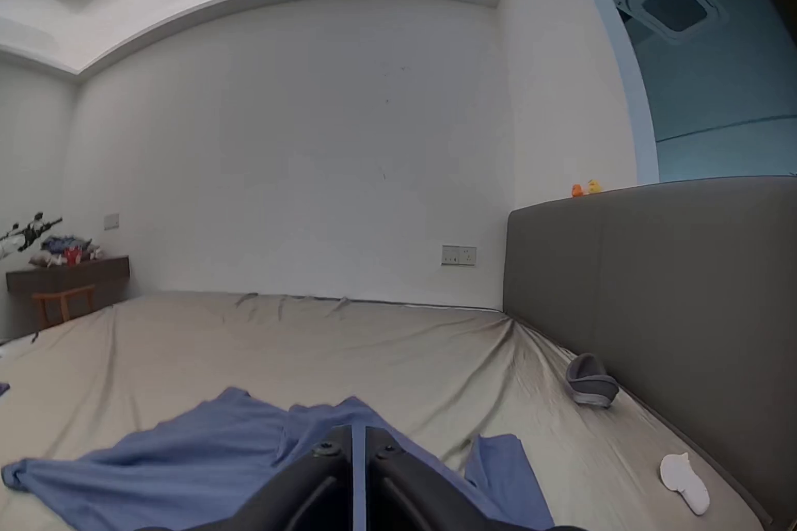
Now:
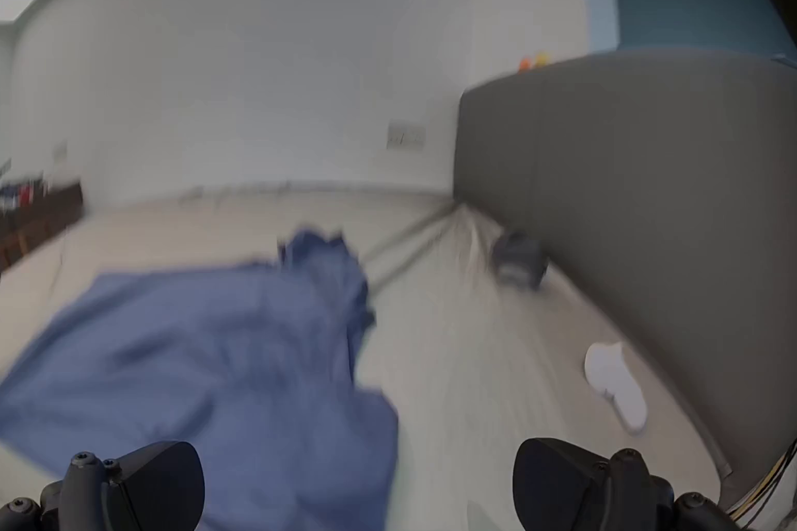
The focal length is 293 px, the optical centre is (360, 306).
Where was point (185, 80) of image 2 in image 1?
[249, 180]
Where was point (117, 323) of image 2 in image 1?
[211, 445]
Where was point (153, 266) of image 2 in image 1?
[232, 379]
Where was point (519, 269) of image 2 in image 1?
[596, 396]
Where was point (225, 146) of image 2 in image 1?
[284, 253]
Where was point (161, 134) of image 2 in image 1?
[220, 230]
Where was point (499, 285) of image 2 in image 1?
[579, 409]
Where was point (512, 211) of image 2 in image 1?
[571, 333]
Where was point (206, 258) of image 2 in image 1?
[294, 380]
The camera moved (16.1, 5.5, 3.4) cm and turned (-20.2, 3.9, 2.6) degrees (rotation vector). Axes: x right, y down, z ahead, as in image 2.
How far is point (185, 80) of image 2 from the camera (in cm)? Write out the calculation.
In image 1: (249, 180)
Lens distortion: too large to triangulate
Estimated depth ≈ 99.1 cm
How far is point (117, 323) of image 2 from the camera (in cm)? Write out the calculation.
In image 1: (211, 445)
Lens distortion: too large to triangulate
Estimated depth ≈ 38.7 cm
